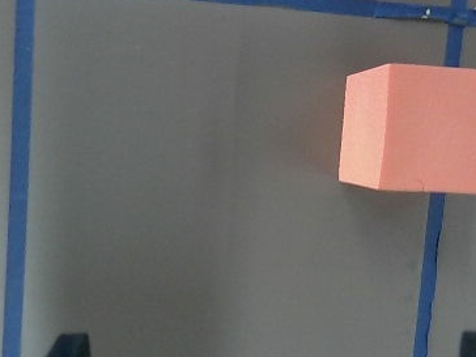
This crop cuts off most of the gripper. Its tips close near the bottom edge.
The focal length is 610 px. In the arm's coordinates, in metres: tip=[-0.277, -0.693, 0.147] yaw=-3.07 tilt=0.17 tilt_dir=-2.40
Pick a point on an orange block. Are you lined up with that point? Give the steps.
Orange block: at (420, 123)
Going straight down, the gripper lands at: (214, 239)
Error right in the picture ≈ 0.089 m
Error up in the picture ≈ 0.060 m
Picture right, in the arm's axes = (cos(yaw), sin(yaw)) = (cos(-3.07), sin(-3.07)) = (-0.997, -0.072)
Picture up, in the arm's axes = (-sin(yaw), cos(yaw)) = (0.072, -0.997)
Move = error right · picture right + error up · picture up = 0.089 · (-0.997, -0.072) + 0.060 · (0.072, -0.997) = (-0.084, -0.066) m
New position = tip + move = (-0.277, -0.693) + (-0.084, -0.066) = (-0.361, -0.759) m
Distance to move = √((-0.084)² + (-0.066)²) = 0.107 m
Lined up (within 0.02 m)? 0.107 ≥ 0.02, so no
